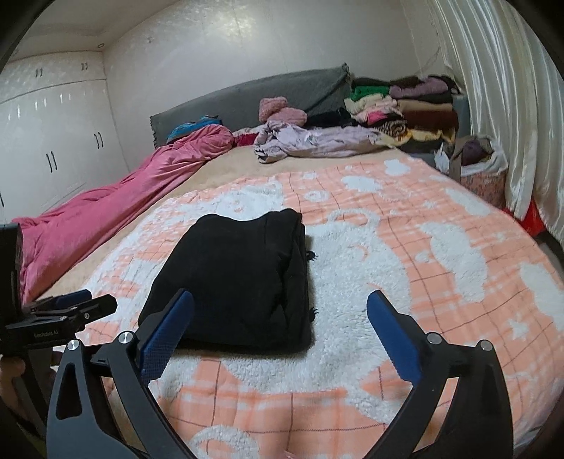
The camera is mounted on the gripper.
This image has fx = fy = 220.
The image puts the spot at pixel (324,137) at a depth of 1012 mm.
The image puts the spot at pixel (439,115) at a depth of 1147 mm.
The image puts the spot at pixel (152,226) at a depth of 591 mm.
The image puts the spot at pixel (114,170) at a depth of 2161 mm.
The image puts the spot at pixel (119,234) at a depth of 623 mm.
The image puts the spot at pixel (330,124) at a depth of 1653 mm.
distance from the spot at pixel (152,226) to the spot at pixel (330,124) is roughly 1617 mm
The image puts the spot at pixel (302,80) at a depth of 1693 mm.
